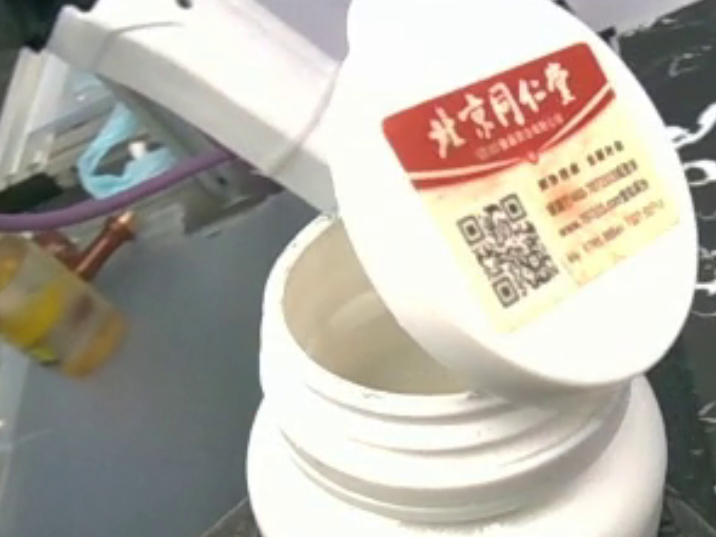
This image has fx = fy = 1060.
From the camera's viewpoint, the closer of the surface at x=464, y=535 and the surface at x=61, y=127 is the surface at x=464, y=535.
The distance from the camera to the surface at x=501, y=462 is 100 millimetres.
Seen from the camera, the surface at x=171, y=142 lies at a depth of 851 millimetres.
